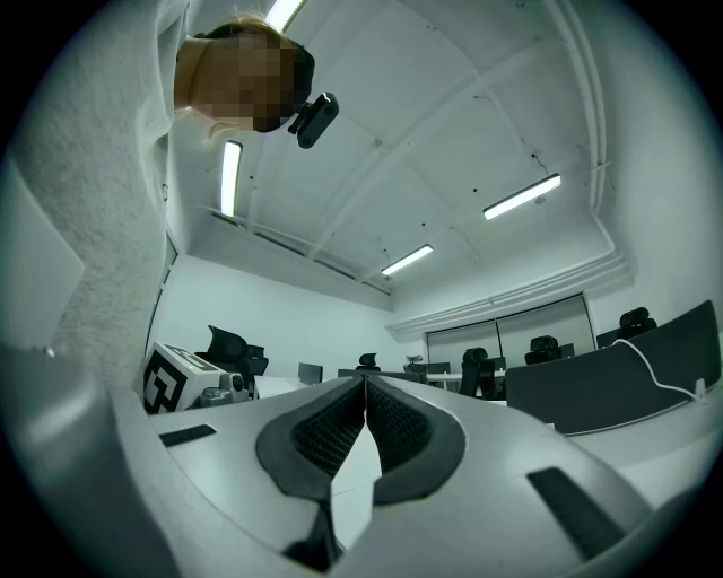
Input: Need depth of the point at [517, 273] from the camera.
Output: 102.3 inches
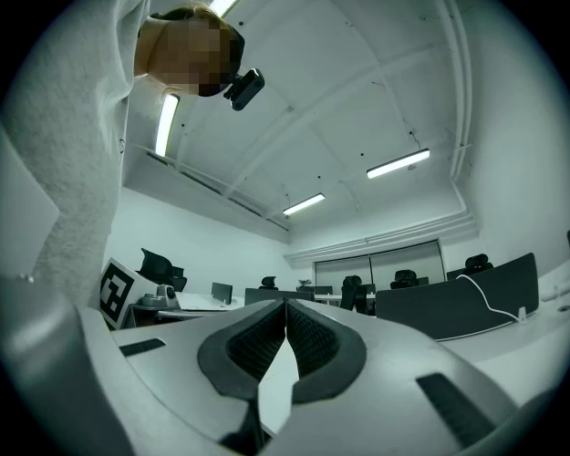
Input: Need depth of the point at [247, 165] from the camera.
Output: 106.0 inches
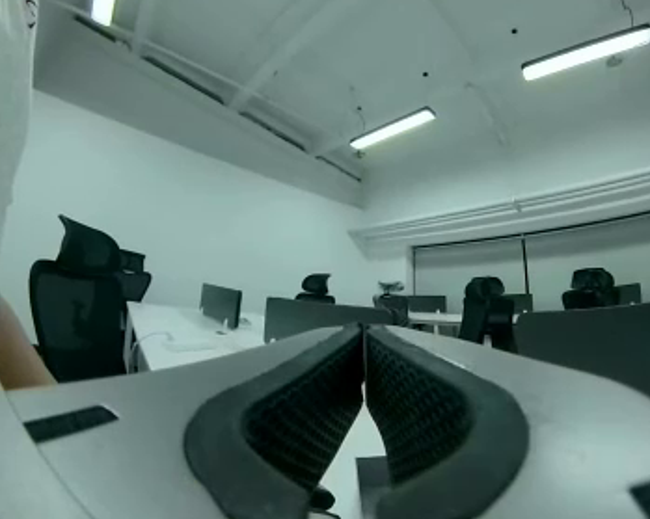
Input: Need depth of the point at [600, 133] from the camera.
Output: 84.4 inches
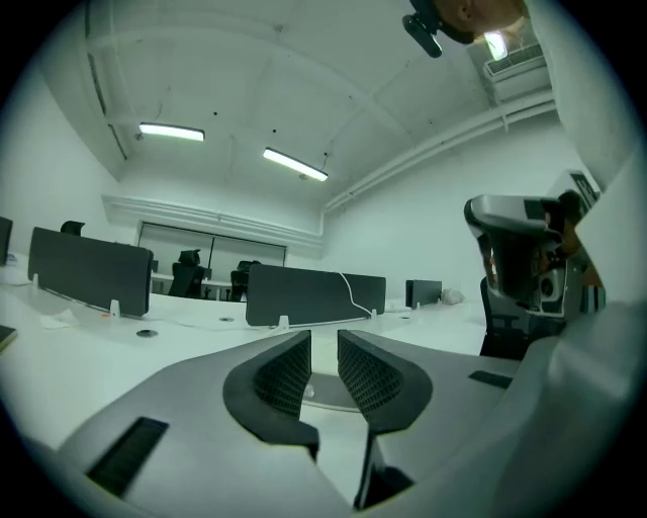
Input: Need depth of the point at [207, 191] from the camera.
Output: 108.1 inches
